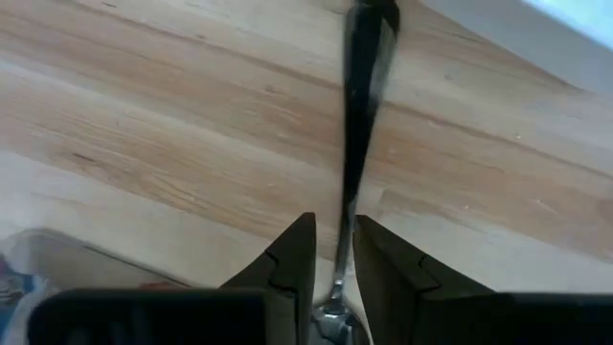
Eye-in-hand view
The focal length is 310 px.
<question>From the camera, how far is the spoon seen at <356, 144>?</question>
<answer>around 129 millimeters</answer>
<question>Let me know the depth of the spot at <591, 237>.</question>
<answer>around 129 millimeters</answer>
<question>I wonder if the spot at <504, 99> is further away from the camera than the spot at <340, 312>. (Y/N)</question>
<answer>N</answer>
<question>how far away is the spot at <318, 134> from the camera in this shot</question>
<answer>around 129 millimeters</answer>
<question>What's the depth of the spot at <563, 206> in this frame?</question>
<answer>around 126 millimeters</answer>
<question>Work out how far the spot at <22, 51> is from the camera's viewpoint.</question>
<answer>around 134 millimeters</answer>
